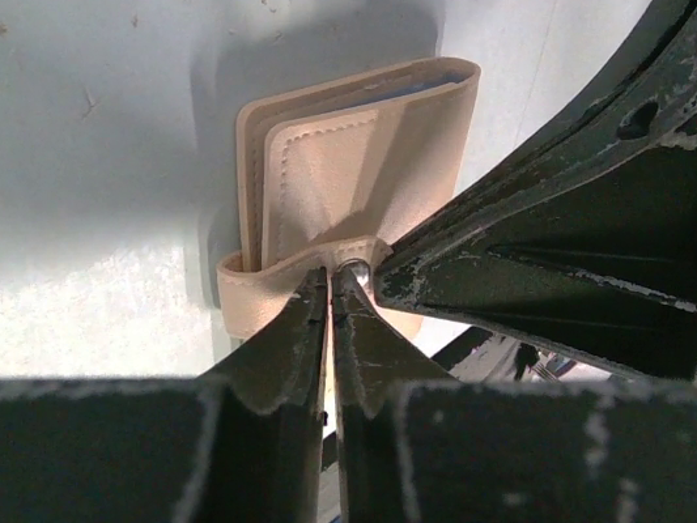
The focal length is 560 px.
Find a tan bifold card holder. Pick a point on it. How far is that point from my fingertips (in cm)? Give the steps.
Where the fingertips would meet: pixel (327, 283), depth: about 14.9 cm
Tan bifold card holder: pixel (351, 144), depth: about 14.1 cm
Ahead = object depth - fingertip depth = 14.1 - 14.9 = -0.8 cm
Right of the fingertips: about 0.6 cm
Down from the fingertips: about -3.6 cm
Total distance = sqrt(ahead^2 + right^2 + down^2) = sqrt((-0.8)^2 + 0.6^2 + (-3.6)^2) = 3.7 cm
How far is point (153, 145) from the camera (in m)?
0.12
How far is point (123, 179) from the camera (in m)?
0.12
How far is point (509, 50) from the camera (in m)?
0.20
